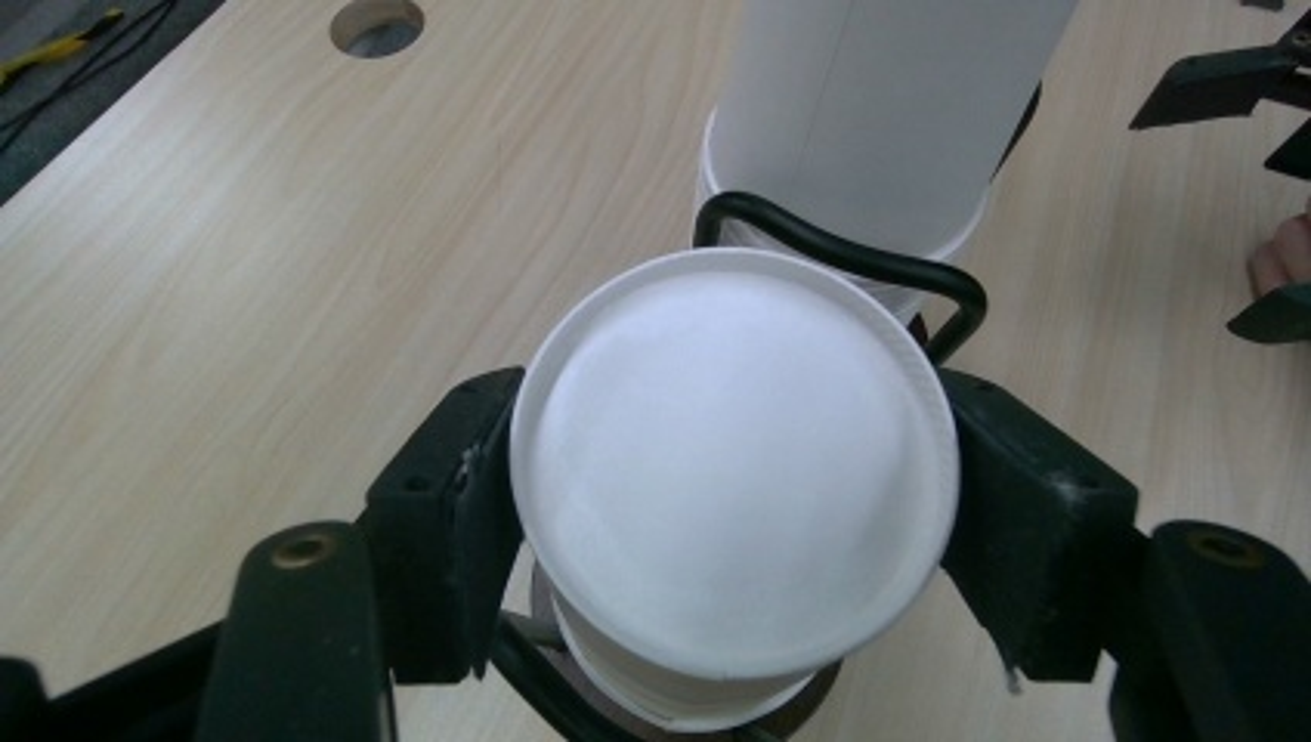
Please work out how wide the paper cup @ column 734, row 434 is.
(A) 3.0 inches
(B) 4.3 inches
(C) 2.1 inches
(C)
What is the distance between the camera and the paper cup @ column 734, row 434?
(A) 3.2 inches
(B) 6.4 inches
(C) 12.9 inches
(A)
